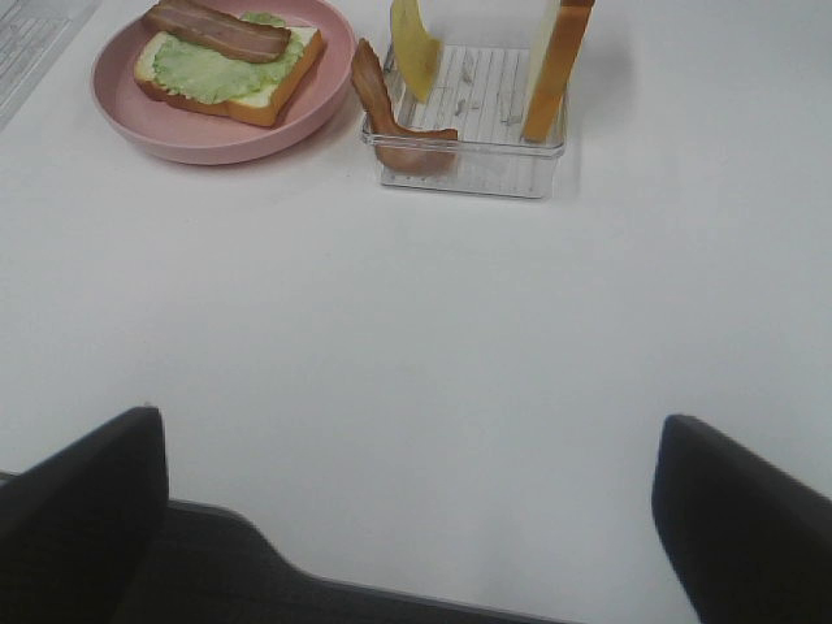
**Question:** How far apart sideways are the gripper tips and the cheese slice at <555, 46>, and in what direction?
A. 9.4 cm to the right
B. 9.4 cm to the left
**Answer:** A

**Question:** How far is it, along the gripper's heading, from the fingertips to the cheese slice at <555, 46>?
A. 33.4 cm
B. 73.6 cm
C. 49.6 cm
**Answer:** A

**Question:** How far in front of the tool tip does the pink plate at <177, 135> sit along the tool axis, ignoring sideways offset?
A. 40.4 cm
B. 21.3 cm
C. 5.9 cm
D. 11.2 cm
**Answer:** A

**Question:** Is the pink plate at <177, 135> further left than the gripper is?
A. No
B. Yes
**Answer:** B

